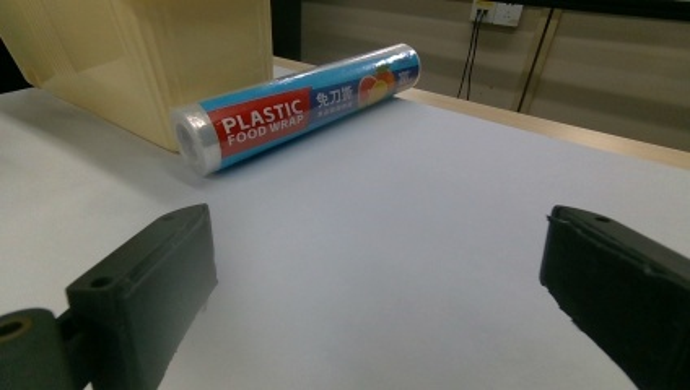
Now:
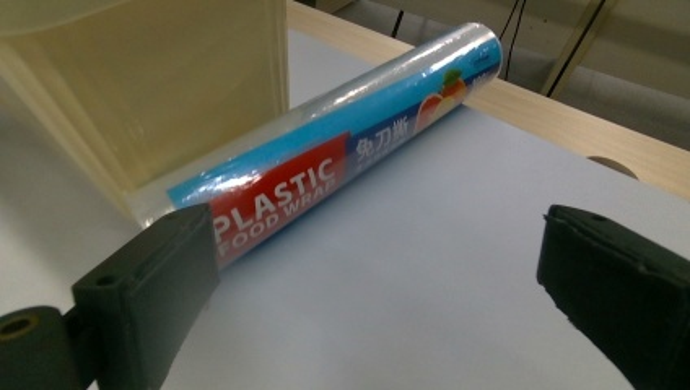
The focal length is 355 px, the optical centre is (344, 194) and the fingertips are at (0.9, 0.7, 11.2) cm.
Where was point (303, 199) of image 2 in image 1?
[282, 122]
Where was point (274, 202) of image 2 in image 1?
[263, 118]
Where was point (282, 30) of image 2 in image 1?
[267, 20]
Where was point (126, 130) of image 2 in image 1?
[176, 67]
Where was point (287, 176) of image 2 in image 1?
[271, 104]
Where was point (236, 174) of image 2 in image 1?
[240, 99]
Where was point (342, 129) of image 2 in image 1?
[306, 84]
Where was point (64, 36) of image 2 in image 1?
[158, 5]
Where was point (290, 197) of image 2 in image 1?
[273, 117]
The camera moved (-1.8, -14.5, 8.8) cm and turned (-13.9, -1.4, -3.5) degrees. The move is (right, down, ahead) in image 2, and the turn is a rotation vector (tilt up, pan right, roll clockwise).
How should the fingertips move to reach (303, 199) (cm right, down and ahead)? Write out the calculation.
Same point in image 1: (282, 122)
Lens distortion: small
With the camera's turn undone = (282, 122) rotated by (13.9, 1.4, 3.5) degrees = (294, 22)
Shift in y = 22 - 199 = -177 px
Pixels from centre = 22 - 194 = -172 px
Depth = (focal length * move down - pixels from centre * move ahead) / shift = (355 * (-14.5) - (-172) * 8.8) / (-177) = (-5147.5 - (-1513.6)) / (-177) = -3633.9 / (-177) = 20.5 cm
Right of the camera = (x - centre x) * depth / focal length = (303 - 344) * 20.5 / 355 = -2.4 cm
Down from the camera = (y - centre y) * depth / focal length = (199 - 194) * 20.5 / 355 = 0.3 cm
Offset = (right, down, depth) - fingertips = (-2.4, 0.3, 20.5) - (0.9, 0.7, 11.2) = (-3.3, -0.4, 9.3) cm
If I closed now, would that point be between the fingertips? no
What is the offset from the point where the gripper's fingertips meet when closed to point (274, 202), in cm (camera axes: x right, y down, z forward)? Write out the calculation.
Same point in image 1: (263, 118)
Lens distortion: small
With the camera's turn undone = (263, 118) rotated by (13.9, 1.4, 3.5) degrees = (273, 17)
Shift in y = 17 - 202 = -185 px
Pixels from centre = 17 - 194 = -177 px
Depth = (focal length * move down - pixels from centre * move ahead) / shift = (355 * (-14.5) - (-177) * 8.8) / (-185) = (-5147.5 - (-1557.6)) / (-185) = -3589.9 / (-185) = 19.4 cm
Right of the camera = (x - centre x) * depth / focal length = (274 - 344) * 19.4 / 355 = -3.8 cm
Down from the camera = (y - centre y) * depth / focal length = (202 - 194) * 19.4 / 355 = 0.4 cm
Offset = (right, down, depth) - fingertips = (-3.8, 0.4, 19.4) - (0.9, 0.7, 11.2) = (-4.7, -0.3, 8.2) cm
If I closed now, would that point be between the fingertips? no
